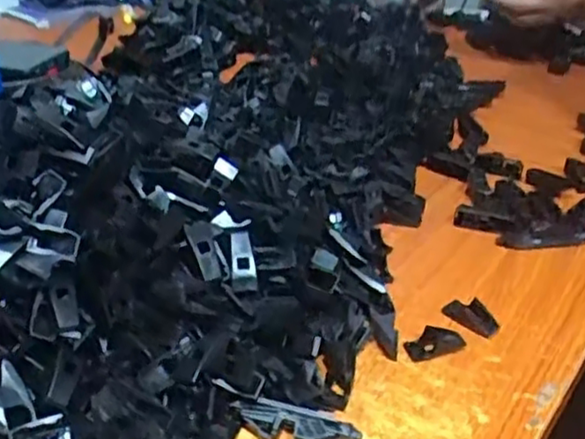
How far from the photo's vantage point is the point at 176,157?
19.56 inches

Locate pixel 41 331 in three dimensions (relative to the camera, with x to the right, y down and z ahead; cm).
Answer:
(-14.7, 6.5, 40.4)

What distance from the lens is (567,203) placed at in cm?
66.5

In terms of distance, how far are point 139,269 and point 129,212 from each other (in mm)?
42

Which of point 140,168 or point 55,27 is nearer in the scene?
point 140,168

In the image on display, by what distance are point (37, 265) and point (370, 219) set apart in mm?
297

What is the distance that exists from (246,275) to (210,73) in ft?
1.52

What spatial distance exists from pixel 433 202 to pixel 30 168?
1.207 feet

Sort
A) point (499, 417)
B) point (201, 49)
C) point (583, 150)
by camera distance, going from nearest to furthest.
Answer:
point (499, 417)
point (583, 150)
point (201, 49)

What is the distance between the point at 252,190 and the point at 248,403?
0.17 m

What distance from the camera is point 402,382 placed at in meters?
0.47

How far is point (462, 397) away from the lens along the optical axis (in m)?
0.46

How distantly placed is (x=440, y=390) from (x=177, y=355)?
17.4cm

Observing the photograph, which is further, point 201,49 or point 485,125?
point 201,49

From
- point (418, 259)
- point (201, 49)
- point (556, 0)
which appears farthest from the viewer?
point (556, 0)

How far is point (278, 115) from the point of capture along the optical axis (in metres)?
0.70

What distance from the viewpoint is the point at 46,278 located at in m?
0.41

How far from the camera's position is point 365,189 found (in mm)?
643

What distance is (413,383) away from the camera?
0.47m

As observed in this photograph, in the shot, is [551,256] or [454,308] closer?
[454,308]

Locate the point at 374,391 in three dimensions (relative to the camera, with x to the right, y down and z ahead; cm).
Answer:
(5.4, 11.3, 46.0)

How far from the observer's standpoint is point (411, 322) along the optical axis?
0.52 meters

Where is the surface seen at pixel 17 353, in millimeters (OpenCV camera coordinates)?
(-163, 80, 408)
